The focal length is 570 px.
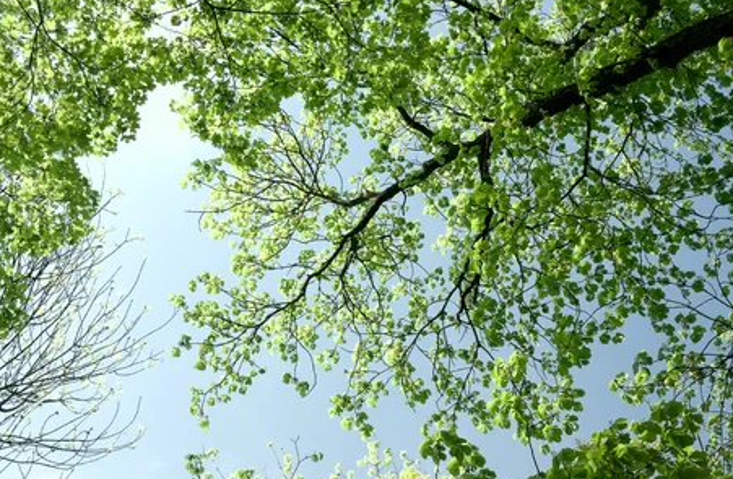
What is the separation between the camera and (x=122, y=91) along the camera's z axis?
7223 millimetres

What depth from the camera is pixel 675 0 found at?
190 inches

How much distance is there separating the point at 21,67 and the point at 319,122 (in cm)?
505

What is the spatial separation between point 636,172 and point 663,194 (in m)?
1.21

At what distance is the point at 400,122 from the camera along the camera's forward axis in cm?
1141

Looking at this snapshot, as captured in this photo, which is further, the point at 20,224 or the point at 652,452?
the point at 20,224

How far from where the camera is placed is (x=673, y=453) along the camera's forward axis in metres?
3.24

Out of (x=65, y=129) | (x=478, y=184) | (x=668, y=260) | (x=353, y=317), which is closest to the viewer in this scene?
(x=478, y=184)

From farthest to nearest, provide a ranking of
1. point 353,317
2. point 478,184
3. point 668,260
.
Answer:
point 353,317 > point 668,260 > point 478,184

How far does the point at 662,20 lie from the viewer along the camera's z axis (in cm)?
696

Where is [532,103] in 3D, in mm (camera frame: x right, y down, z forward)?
(1830, -1507, 6241)

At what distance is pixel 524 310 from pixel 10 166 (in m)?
6.35

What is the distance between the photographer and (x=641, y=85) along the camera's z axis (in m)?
6.33

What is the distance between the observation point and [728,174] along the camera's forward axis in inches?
270

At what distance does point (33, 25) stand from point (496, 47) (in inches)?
208

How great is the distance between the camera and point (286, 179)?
1031 cm

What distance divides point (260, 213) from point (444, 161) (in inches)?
159

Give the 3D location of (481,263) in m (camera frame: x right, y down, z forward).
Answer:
(1.15, 0.24, 5.67)

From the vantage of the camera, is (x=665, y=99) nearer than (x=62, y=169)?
No

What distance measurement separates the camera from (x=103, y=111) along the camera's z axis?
7063mm

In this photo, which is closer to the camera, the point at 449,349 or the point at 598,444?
the point at 598,444

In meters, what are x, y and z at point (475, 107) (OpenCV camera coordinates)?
(1.41, -1.70, 7.33)

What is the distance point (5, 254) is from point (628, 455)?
646 cm
